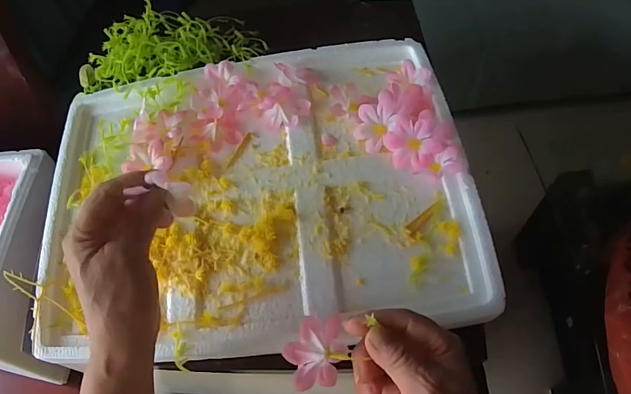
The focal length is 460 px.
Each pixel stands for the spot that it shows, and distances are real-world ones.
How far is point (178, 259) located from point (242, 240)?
0.188ft

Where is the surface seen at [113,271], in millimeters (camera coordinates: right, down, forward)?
(-118, 44, 246)

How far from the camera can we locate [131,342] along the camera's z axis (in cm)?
25.3

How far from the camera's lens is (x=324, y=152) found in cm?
42.1

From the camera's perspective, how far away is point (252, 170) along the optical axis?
16.34 inches

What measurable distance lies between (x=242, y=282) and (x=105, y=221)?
0.446ft

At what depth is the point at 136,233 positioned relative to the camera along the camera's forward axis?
0.26 metres

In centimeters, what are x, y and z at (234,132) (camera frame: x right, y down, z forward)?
(-7.9, -6.4, 43.6)

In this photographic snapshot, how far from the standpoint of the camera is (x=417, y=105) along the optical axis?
419 mm

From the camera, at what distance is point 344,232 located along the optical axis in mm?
382

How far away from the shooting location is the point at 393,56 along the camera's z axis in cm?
47.5

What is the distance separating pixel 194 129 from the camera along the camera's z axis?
0.43 meters

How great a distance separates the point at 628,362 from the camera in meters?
0.50

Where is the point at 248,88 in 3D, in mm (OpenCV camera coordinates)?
(-64, -107, 436)
